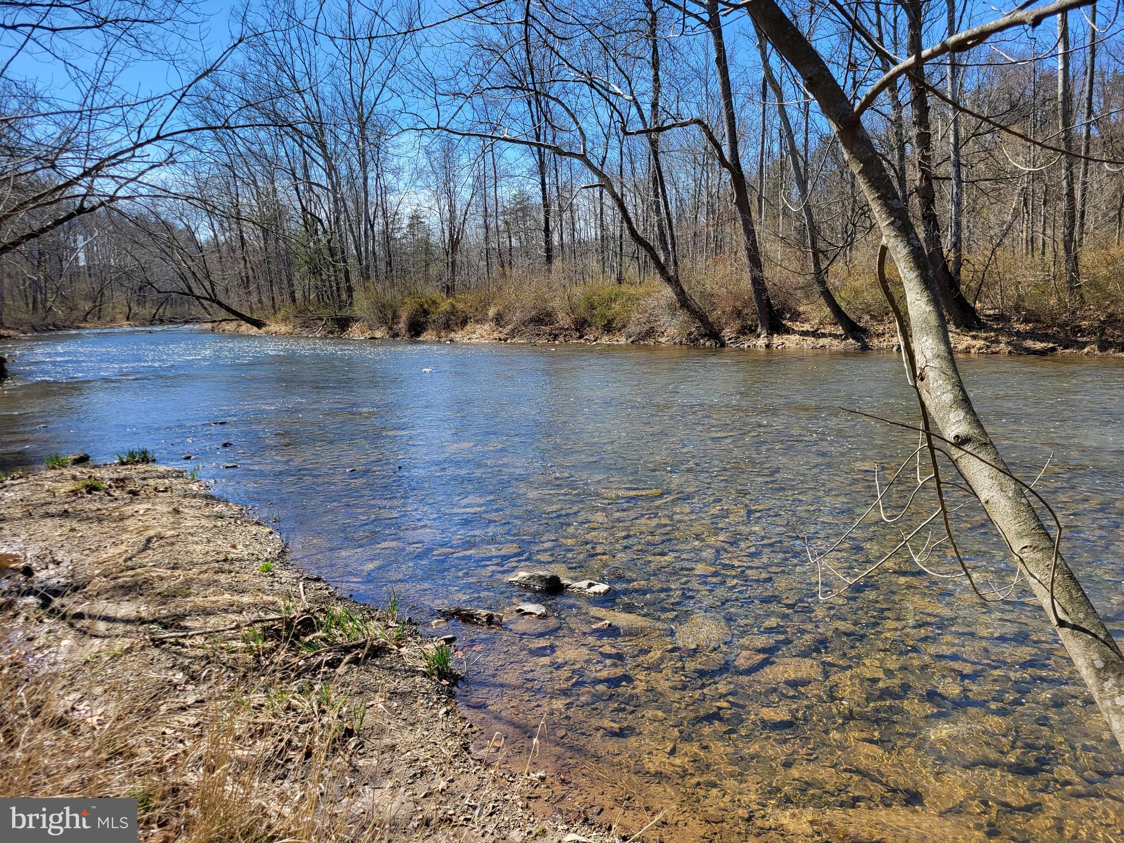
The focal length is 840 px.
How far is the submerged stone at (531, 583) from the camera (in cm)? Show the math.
Opposite edges: (507, 577), (564, 585)
Real size: about 38.4 cm
Size in pixels = sqrt((564 - 507)^2 + (585 - 577)^2) = 58 px
Distance from the camera = focal length * real size / size in pixels = 840 * 38.4 / 58 = 556.1 cm
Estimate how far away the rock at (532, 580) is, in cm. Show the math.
Opposite edges: (506, 579), (564, 586)
Real size: about 39.1 cm
Size in pixels = sqrt((564 - 506)^2 + (586 - 579)^2) = 58 px
Distance from the camera = focal length * real size / size in pixels = 840 * 39.1 / 58 = 566.3 cm
